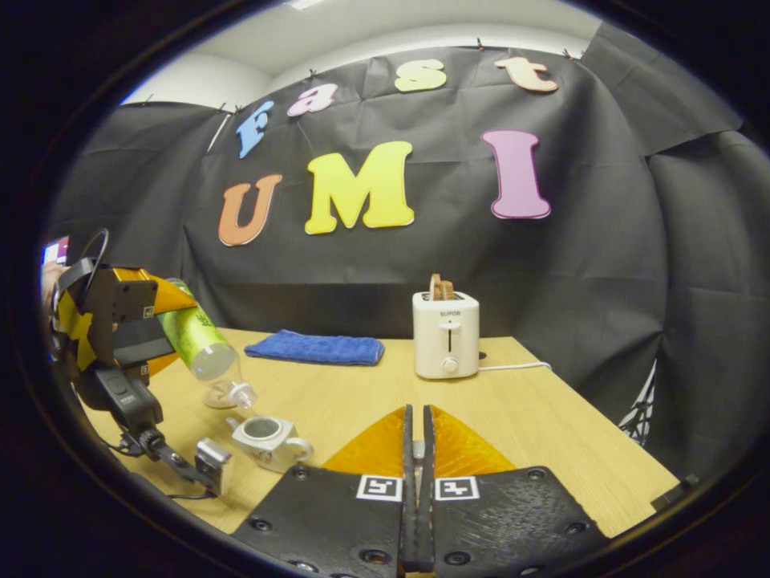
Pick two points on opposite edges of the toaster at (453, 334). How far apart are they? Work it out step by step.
Actual size ~ 12.2 cm
Edges: (413, 336), (478, 334)
Size in pixels = sqrt((478 - 413)**2 + (336 - 334)**2) = 65 px
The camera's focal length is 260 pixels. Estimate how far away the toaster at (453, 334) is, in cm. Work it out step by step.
Distance from the camera = focal length * actual size / size in pixels = 260 * 12.2 / 65 = 48.8 cm
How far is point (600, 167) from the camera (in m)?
0.529
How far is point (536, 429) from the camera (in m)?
0.275
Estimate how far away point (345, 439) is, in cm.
27.4
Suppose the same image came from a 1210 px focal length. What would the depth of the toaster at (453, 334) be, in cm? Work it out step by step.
Distance from the camera = focal length * actual size / size in pixels = 1210 * 12.2 / 65 = 227.1 cm
